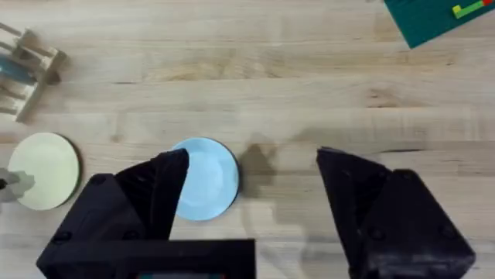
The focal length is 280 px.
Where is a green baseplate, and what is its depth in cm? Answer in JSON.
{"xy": [437, 18], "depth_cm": 38.0}
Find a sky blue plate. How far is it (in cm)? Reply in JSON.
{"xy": [204, 178], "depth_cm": 39.5}
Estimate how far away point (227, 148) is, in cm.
40.0
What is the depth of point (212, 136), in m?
0.404
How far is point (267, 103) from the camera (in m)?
0.399
